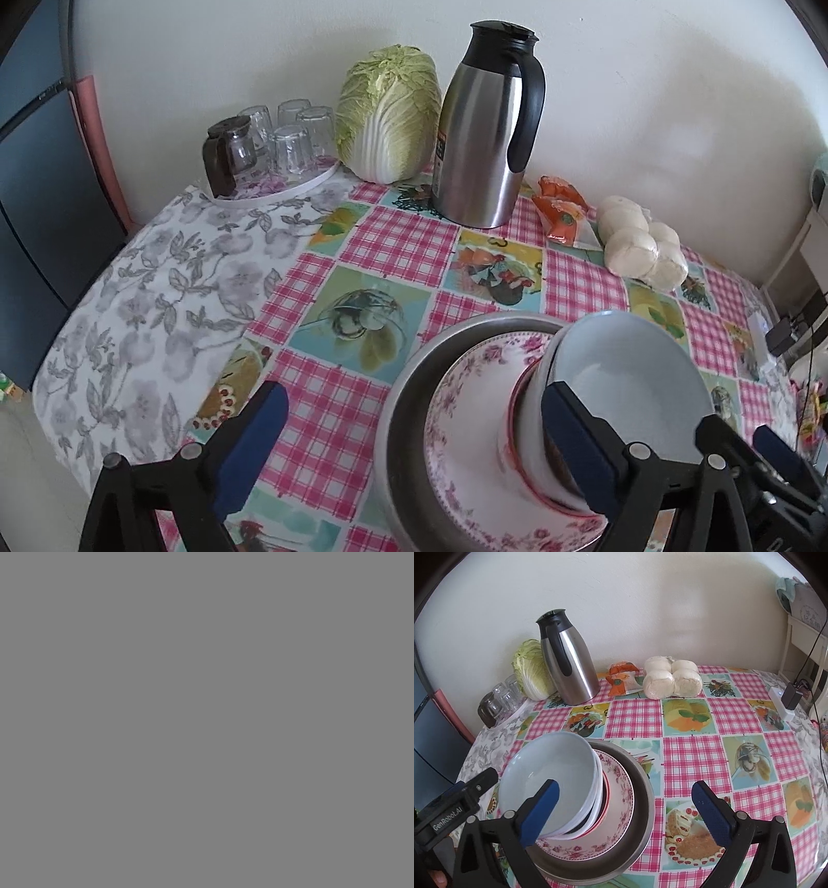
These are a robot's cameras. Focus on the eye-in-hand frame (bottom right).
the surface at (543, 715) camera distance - 44.6 centimetres
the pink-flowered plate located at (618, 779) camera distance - 23.4 centimetres
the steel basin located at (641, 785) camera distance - 20.7 centimetres
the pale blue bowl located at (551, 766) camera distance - 16.6 centimetres
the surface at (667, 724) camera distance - 32.9 centimetres
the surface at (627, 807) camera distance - 19.8 centimetres
